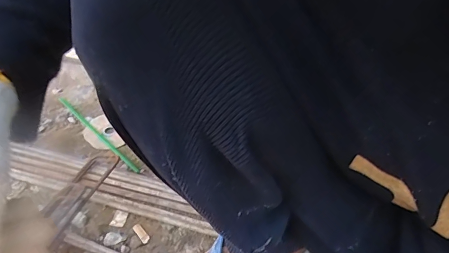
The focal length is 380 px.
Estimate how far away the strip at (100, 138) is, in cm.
64.0
